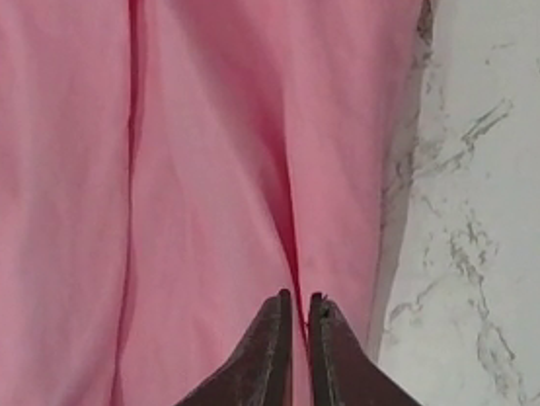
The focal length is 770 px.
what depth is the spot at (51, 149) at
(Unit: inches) approximately 11.8 in
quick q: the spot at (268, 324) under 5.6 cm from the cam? no
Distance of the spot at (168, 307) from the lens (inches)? approximately 11.4 in
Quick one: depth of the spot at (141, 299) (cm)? approximately 29.5 cm
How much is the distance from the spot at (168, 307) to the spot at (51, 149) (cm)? approximately 7.6 cm
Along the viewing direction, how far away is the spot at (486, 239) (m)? approximately 0.237 m
